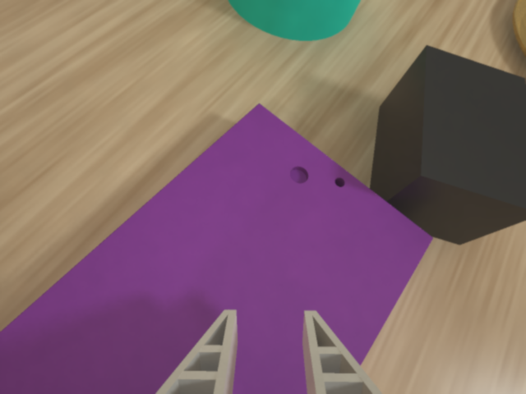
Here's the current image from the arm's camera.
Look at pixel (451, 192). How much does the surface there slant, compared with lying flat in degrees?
90
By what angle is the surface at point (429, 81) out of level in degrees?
2
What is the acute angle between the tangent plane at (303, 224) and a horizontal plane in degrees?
0
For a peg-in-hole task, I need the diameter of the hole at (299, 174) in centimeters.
1
